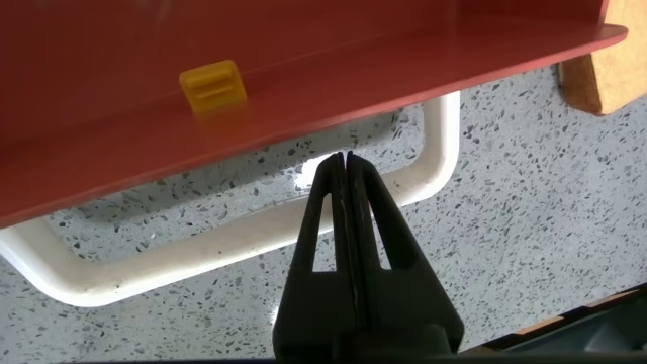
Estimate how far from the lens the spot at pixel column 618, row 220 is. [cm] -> Close to 22.0 cm.
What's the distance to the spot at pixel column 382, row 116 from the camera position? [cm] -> Looks like 14.5 cm.
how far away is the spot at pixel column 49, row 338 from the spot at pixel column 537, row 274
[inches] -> 11.5 in
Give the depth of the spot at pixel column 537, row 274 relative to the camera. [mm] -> About 226 mm from the camera.
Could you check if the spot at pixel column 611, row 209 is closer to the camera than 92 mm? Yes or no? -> no
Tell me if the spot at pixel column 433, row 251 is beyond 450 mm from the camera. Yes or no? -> no
